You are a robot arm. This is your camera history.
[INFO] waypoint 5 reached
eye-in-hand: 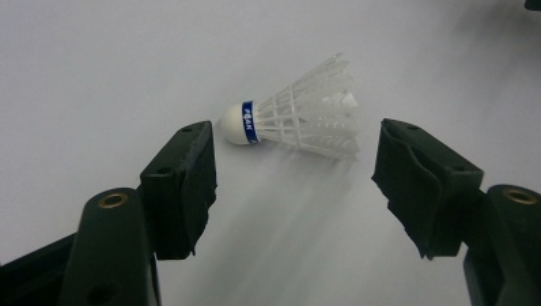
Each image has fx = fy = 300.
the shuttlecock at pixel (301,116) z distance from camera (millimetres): 161
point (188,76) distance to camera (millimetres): 214
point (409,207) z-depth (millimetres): 87
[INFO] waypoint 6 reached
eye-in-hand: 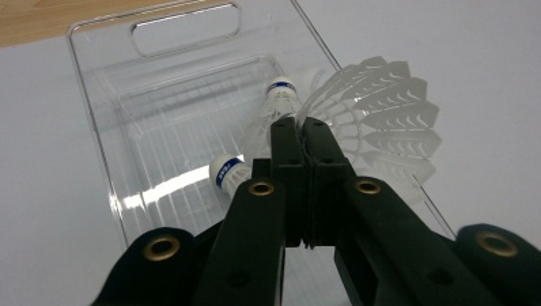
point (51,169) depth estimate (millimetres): 226
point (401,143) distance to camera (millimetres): 161
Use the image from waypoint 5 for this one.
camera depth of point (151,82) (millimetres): 209
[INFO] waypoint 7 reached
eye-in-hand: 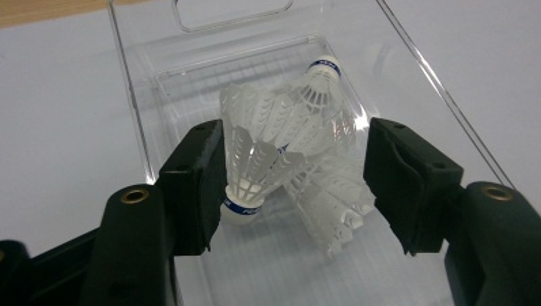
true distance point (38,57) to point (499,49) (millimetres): 409
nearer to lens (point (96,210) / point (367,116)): point (96,210)
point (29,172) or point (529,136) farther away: point (529,136)
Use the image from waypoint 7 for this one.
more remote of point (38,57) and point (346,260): point (38,57)
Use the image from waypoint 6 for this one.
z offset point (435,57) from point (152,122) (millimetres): 71
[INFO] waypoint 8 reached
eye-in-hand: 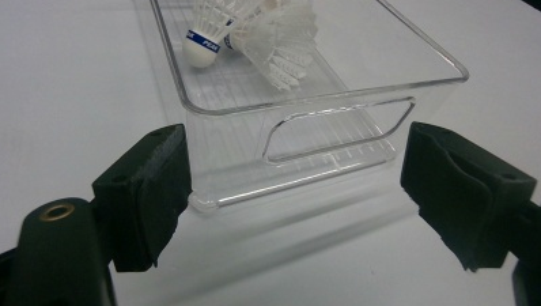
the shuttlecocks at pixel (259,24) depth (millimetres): 213
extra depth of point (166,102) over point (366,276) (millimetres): 52
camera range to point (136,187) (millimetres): 71
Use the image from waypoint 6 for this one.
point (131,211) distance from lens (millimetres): 218
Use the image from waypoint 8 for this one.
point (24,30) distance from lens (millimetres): 231
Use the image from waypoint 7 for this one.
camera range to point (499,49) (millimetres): 275
